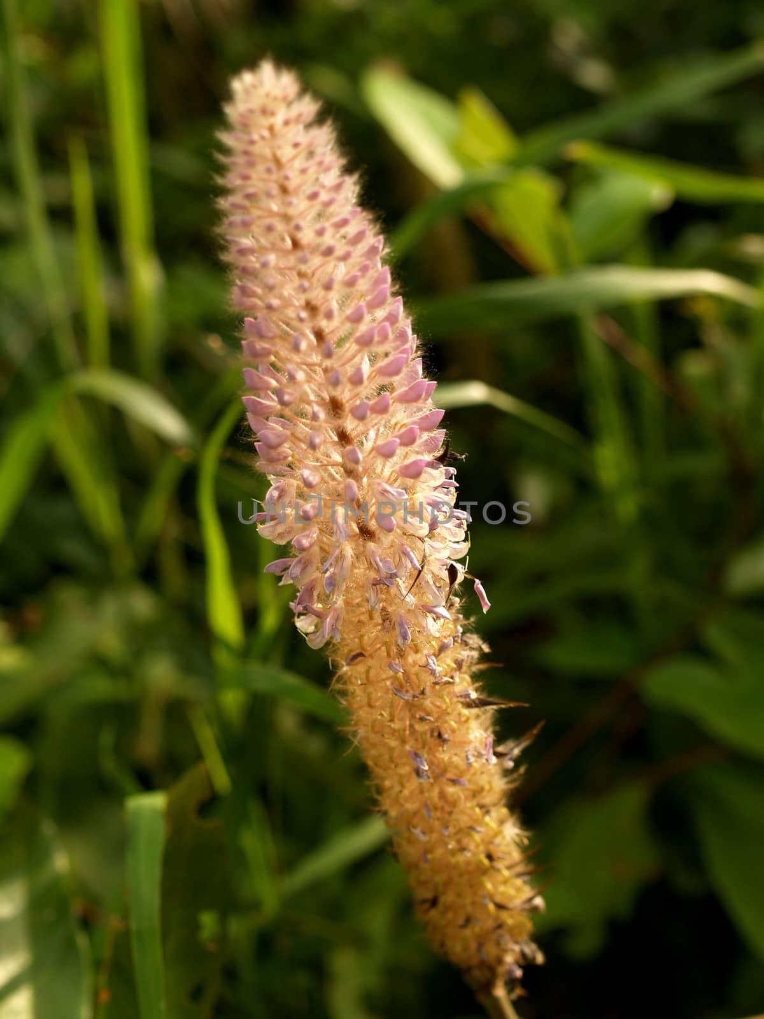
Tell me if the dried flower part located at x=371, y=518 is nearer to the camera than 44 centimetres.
yes
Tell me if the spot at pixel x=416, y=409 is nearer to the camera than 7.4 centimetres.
no
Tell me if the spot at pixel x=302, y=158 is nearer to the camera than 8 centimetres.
no
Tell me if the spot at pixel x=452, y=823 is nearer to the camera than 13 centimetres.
no
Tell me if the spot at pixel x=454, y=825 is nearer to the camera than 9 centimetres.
no
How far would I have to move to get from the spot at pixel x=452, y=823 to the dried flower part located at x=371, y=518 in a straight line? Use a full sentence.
The actual distance between the spot at pixel x=452, y=823 and the dried flower part located at x=371, y=518 is close to 4.4 centimetres.
